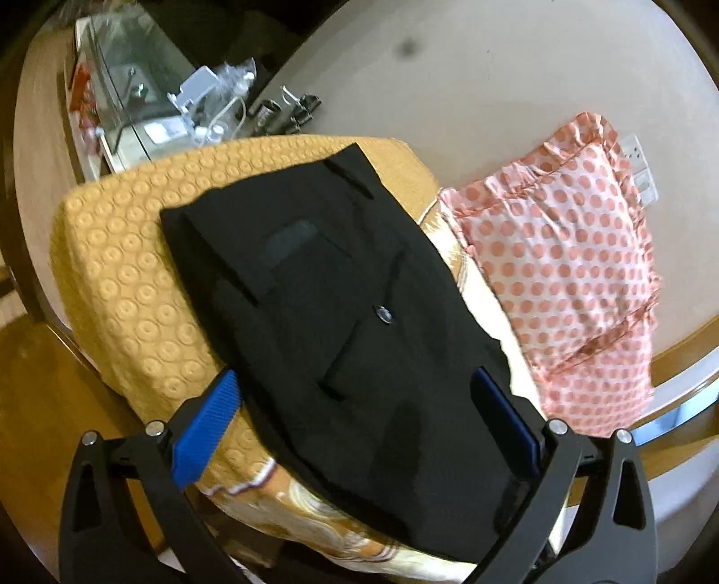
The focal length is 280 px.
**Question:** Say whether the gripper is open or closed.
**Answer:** Open

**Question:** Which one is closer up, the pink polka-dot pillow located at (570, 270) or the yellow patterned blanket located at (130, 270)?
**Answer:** yellow patterned blanket

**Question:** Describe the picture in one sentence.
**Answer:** A gripper with blue pads reaches toward a black garment lying on yellow patterned bedding, with ruffled pink polka-dot pillows against a pale wall and assorted small items on a surface nearby.

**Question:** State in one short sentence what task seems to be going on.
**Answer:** The gripper seems to be handling or folding a black garment on a bed.

